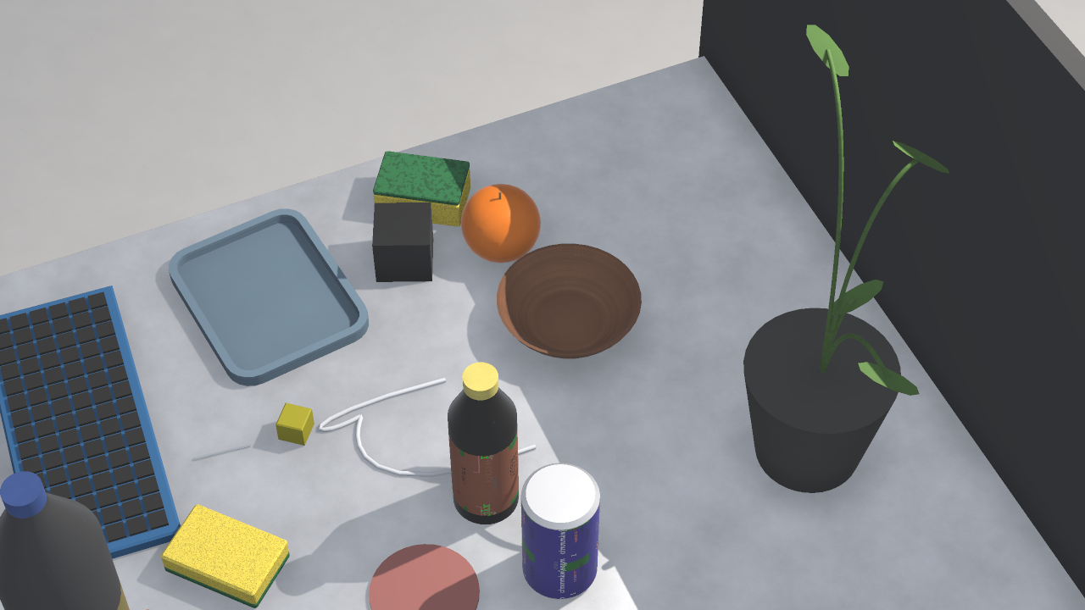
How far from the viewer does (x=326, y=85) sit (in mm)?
3038

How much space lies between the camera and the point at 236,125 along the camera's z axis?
2.982 metres

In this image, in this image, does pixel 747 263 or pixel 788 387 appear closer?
pixel 788 387

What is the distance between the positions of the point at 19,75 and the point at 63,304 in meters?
1.315

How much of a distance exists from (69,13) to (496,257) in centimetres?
153.8

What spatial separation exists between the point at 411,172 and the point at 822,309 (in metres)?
0.463

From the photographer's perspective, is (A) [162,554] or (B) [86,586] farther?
(A) [162,554]

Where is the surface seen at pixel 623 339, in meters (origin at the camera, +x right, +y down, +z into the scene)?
(0.078, 0.033, 1.840)

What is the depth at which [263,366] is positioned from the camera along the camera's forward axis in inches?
70.96

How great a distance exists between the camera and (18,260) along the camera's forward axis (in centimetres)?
281.0

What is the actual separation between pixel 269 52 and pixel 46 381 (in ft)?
4.529

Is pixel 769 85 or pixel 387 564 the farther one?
pixel 769 85

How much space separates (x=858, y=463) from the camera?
5.646 ft

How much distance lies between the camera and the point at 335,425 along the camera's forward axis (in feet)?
5.812

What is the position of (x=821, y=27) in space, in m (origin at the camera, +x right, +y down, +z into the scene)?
(0.262, -0.261, 1.787)

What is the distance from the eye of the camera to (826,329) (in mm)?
1624

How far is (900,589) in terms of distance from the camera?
65.60 inches

